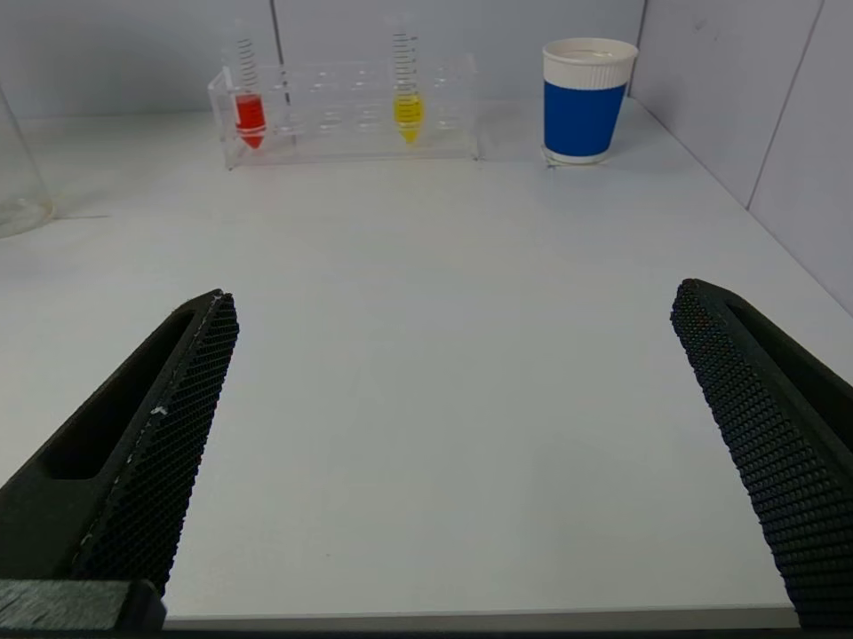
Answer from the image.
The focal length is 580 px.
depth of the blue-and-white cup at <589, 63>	45.5cm
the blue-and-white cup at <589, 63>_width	6.4cm
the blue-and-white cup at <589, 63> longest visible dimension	11.1cm
